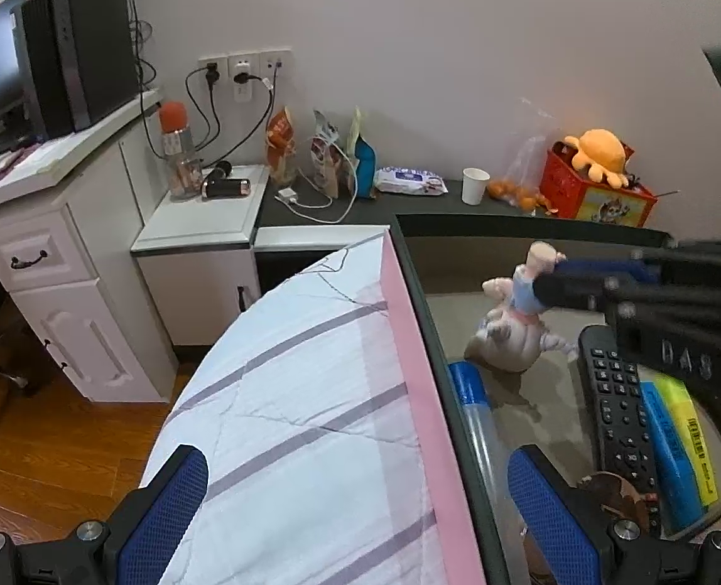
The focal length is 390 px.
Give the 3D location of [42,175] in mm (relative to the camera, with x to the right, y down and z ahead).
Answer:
(-541, -224, 477)

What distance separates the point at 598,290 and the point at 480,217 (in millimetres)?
144

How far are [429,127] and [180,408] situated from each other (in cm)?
103.7

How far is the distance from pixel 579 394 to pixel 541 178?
1.082 meters

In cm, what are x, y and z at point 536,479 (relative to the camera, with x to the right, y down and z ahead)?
(4.8, 4.8, 8.6)

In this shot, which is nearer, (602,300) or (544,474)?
(544,474)

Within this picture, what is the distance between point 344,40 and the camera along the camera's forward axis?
0.864 meters

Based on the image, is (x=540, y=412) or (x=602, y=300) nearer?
(x=602, y=300)

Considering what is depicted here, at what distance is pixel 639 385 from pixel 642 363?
0.475 ft

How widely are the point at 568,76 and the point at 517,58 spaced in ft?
0.578

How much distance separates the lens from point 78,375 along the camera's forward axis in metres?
0.842

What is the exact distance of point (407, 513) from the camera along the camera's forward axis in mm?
161

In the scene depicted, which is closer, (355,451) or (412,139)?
(355,451)

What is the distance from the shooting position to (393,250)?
23.3 centimetres

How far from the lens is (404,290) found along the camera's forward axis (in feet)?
0.702

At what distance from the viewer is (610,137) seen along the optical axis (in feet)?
2.851

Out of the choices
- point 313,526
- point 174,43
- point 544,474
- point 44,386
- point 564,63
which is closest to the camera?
point 544,474

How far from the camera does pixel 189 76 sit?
87.0 cm

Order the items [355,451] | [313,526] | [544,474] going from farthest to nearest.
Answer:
1. [355,451]
2. [313,526]
3. [544,474]

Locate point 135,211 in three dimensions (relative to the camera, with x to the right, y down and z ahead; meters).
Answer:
(-0.542, -0.211, 0.816)

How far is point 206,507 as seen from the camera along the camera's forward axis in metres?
0.155

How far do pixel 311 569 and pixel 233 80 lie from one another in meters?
1.078

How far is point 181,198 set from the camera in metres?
0.939
